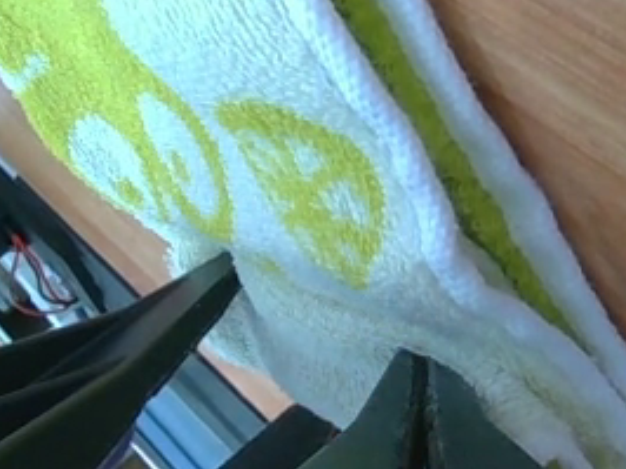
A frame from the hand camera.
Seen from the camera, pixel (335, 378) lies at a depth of 16 centimeters.
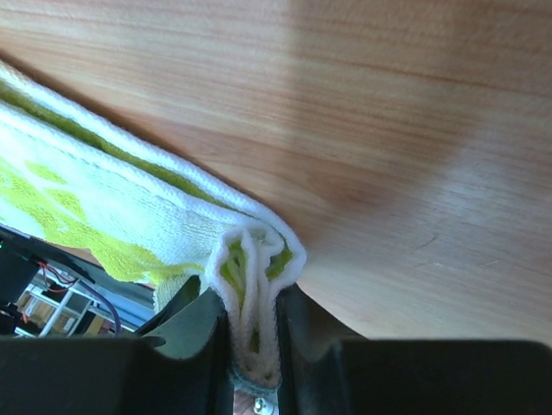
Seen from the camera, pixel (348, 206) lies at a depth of 9 centimeters.
